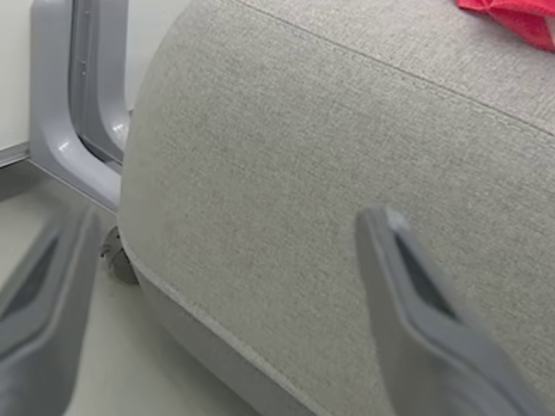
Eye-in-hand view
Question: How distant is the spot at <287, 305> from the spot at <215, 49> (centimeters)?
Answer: 16.5 cm

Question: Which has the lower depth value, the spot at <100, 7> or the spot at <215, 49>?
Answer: the spot at <215, 49>

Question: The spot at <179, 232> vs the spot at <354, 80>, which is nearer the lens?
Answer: the spot at <354, 80>

